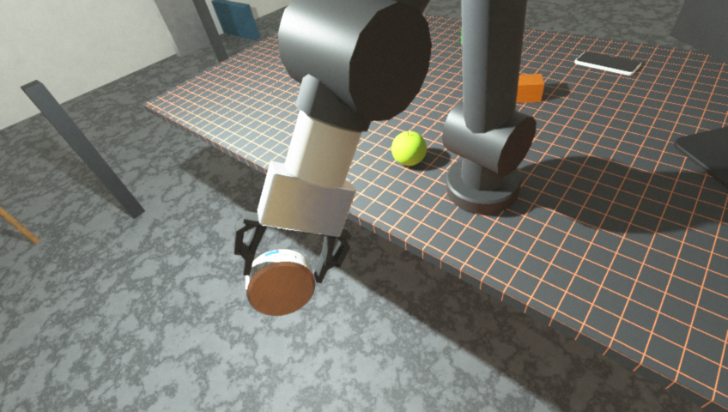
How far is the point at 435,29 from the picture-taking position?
1.32 metres

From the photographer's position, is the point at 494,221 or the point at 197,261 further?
the point at 197,261

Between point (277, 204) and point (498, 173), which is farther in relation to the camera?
point (498, 173)

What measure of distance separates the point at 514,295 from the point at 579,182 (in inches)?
11.76

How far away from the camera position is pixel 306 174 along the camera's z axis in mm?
397

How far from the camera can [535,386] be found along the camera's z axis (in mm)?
1055

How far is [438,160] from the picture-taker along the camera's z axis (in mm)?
835

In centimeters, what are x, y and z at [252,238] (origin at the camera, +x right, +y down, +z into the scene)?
(-13.0, 3.8, 44.3)

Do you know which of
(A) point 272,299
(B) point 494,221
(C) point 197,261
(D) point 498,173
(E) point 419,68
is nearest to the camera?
(E) point 419,68

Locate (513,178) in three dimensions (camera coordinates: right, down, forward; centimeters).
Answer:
(28.3, -5.1, 71.5)

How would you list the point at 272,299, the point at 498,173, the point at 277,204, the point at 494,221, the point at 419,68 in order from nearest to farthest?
1. the point at 419,68
2. the point at 277,204
3. the point at 272,299
4. the point at 498,173
5. the point at 494,221

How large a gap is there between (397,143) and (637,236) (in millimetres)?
458

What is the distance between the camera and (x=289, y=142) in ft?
3.17

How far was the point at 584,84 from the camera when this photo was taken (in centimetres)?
96.2

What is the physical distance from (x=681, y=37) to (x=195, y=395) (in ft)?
5.09

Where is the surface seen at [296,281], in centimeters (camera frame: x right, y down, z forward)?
(-8.4, 9.3, 47.0)

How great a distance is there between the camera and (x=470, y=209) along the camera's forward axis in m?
0.71

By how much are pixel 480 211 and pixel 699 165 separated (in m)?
0.43

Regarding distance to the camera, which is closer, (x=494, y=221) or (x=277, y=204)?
(x=277, y=204)

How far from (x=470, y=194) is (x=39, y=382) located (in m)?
1.54

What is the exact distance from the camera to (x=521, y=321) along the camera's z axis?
1.19 meters

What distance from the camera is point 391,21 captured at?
1.066ft

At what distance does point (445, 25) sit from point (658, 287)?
1.10 metres
